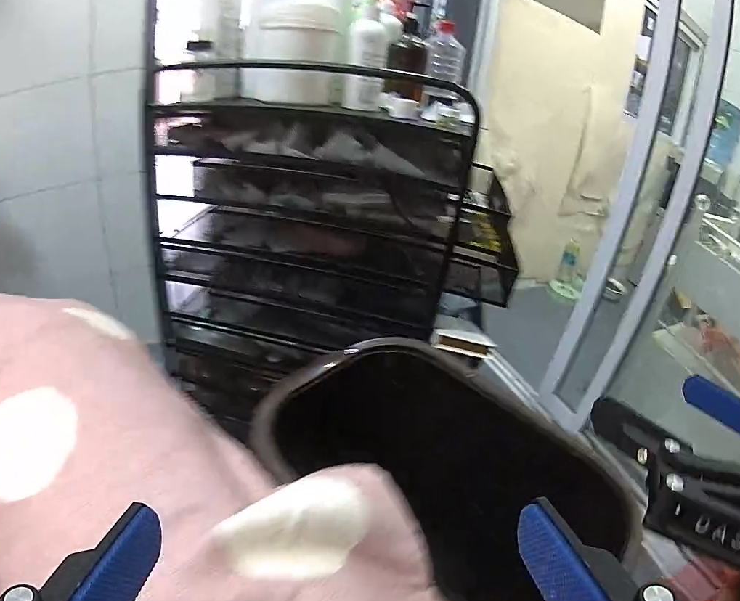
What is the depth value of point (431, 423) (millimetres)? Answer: It's 428 millimetres away.
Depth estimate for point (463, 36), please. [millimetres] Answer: Point (463, 36) sits about 1301 millimetres away.
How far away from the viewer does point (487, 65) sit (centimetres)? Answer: Around 135.2 centimetres.
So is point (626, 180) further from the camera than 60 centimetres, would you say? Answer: Yes.
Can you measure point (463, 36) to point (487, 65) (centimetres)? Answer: Roughly 13.0 centimetres.
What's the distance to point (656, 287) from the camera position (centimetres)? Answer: 91.3 centimetres or so.
